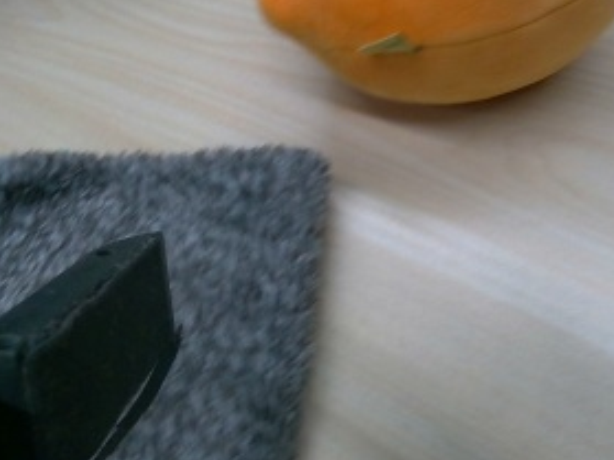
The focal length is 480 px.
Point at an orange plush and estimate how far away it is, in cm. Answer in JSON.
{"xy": [443, 27], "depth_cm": 15.1}
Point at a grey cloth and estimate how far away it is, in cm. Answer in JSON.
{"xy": [232, 201], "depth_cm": 16.9}
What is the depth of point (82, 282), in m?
0.069
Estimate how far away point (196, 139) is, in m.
0.218
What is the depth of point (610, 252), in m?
0.162
